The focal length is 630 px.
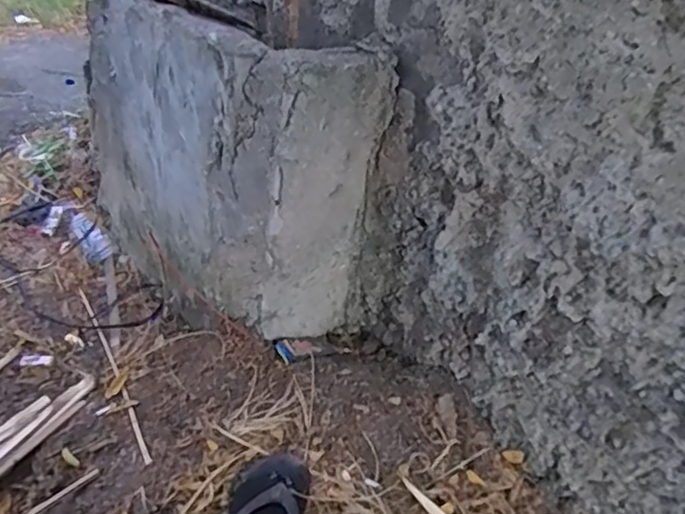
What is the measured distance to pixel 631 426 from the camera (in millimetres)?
906

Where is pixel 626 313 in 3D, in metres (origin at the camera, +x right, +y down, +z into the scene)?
(0.361, 0.069, 0.871)

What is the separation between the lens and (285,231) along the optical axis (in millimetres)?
1061

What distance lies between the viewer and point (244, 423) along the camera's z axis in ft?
3.420

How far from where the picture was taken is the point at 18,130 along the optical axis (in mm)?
1747

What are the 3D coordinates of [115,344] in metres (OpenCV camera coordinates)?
(-0.445, 0.168, 1.196)

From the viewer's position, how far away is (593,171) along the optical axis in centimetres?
84.1

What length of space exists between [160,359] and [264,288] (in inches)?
9.95

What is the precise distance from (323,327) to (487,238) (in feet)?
1.287

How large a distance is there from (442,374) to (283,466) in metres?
0.324

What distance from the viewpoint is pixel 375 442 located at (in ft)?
3.426

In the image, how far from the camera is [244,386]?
1.090 metres

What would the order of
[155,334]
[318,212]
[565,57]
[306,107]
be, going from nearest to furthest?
[565,57] < [306,107] < [318,212] < [155,334]

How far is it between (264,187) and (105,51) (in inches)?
22.32

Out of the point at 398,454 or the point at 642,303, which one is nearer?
the point at 642,303

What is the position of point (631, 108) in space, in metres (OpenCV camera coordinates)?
(0.338, -0.178, 0.782)

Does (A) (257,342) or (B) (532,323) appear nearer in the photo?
(B) (532,323)

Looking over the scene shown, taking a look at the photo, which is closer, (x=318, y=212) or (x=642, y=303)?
(x=642, y=303)

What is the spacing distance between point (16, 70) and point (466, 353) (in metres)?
1.992

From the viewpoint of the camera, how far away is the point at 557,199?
892mm

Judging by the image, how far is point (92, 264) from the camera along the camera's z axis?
1.398 metres

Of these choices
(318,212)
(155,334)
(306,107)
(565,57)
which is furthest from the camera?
(155,334)

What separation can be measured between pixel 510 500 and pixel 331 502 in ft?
0.881
